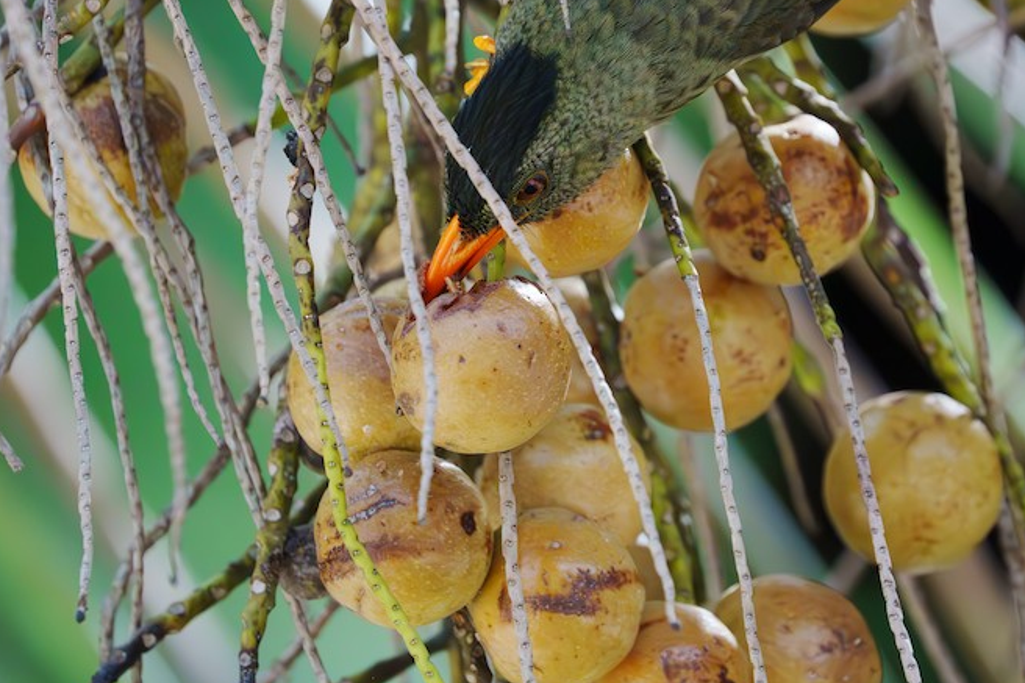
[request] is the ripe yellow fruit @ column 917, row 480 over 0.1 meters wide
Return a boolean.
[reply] false
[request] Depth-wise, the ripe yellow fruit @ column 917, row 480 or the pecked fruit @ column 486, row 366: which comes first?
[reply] The pecked fruit, by the look of it.
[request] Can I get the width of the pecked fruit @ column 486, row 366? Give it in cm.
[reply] It measures about 3.8 centimeters.
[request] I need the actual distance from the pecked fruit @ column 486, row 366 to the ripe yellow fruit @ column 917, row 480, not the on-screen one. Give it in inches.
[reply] About 5.2 inches, straight-line.
